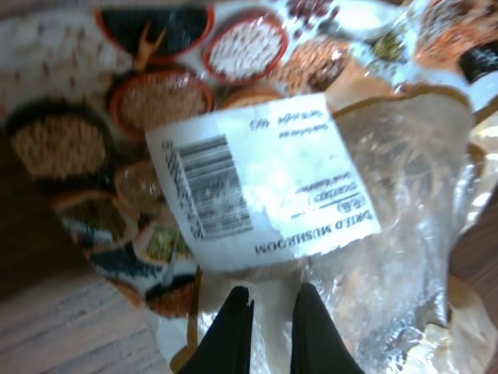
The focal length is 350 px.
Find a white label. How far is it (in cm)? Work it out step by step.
Position in the image: (267, 196)
Opposite edges: (171, 209), (350, 160)
Span in the image = sqrt((350 - 171)^2 + (209 - 160)^2) = 186 px
Real span: about 4.9 cm
Depth = focal length * real span / span in the image = 350 * 4.9 / 186 = 9.2 cm
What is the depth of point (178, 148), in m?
0.081
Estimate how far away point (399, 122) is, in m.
0.099
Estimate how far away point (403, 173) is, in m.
0.100
